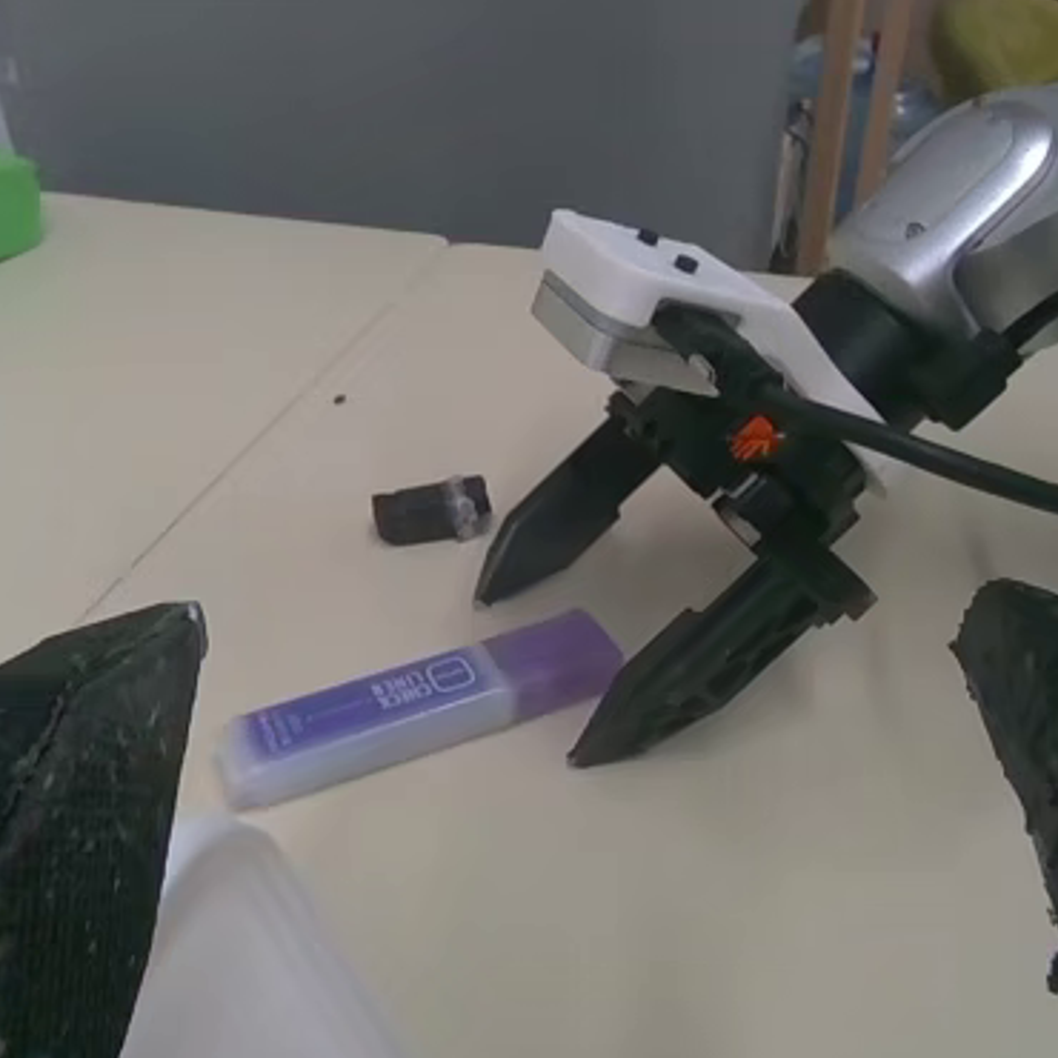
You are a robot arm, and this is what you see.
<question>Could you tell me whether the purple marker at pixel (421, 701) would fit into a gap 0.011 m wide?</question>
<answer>no</answer>
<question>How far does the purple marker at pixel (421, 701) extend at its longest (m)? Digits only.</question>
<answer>0.11</answer>
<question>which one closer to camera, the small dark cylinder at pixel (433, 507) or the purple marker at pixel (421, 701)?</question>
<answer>purple marker</answer>
